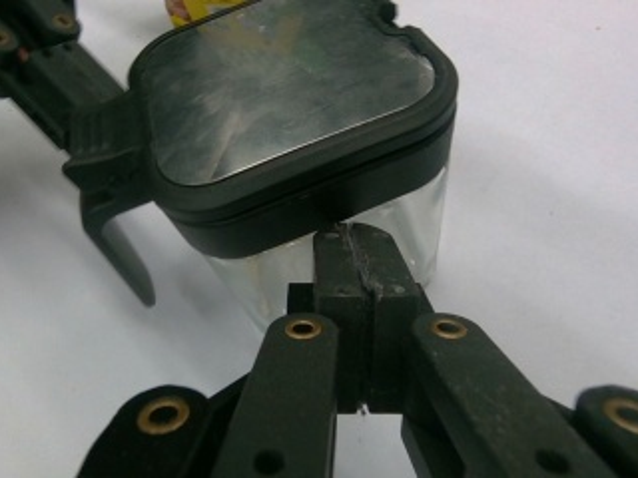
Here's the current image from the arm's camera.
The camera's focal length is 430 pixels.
Q1. Please determine whether pixel (86, 176) is closer to the camera than pixel (597, 277). True or false?
A1. True.

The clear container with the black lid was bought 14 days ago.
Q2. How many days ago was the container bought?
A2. 14 days ago

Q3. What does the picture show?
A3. A black robot gripper is in front of a clear container with a black-rimmed lid on a white surface, with another black mechanical part at the left and a bit of something yellow behind.

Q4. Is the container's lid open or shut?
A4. The lid appears to be shut.

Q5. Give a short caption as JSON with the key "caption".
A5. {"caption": "Black robot gripper in front of a clear container with a dark lid"}

Q6. If you measured from the camera, would pixel (461, 118) or pixel (631, 341) be closer?
A6. Pixel (631, 341).

Q7. At what distance from the camera does pixel (327, 204) appear?
A7. ~90 mm.

